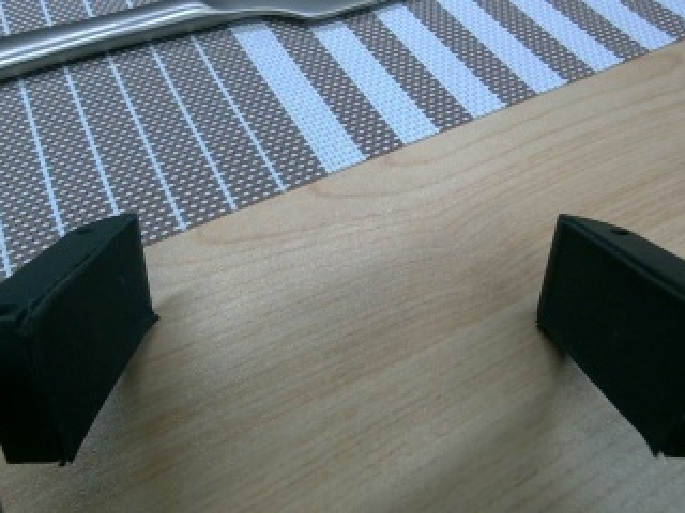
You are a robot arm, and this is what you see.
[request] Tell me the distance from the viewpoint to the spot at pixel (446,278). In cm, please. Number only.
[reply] 10.9
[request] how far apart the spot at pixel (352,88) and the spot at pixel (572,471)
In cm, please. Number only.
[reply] 11.1
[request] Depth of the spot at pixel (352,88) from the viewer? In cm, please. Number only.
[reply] 13.8
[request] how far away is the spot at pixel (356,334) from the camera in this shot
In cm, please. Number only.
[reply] 10.1
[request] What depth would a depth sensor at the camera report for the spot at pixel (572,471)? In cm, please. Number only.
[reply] 9.0
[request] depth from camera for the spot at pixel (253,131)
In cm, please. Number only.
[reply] 12.8
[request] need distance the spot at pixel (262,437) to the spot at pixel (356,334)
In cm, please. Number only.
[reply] 2.8
